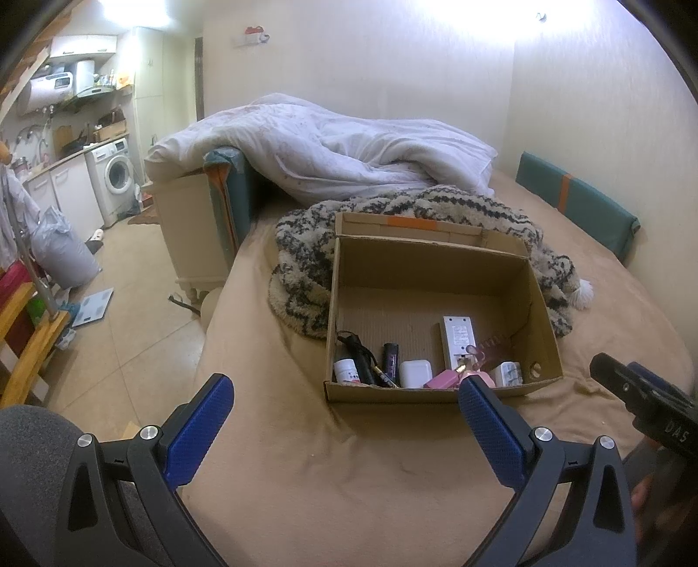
How far away does the spot at column 356, row 299 sit from the point where this was shot? That's 40.2 cm.
The spot at column 360, row 393: more than 10 cm from the lens or not? Yes
depth from camera for the spot at column 248, row 106 76.2 cm, roughly.
Compute the depth of the spot at column 225, row 257 in camera coordinates. 65.6 cm or so.
What is the distance between the camera and the spot at column 246, row 189? I'd say 57.5 cm.
Find the depth of the spot at column 384, row 104. That's 138.3 cm.
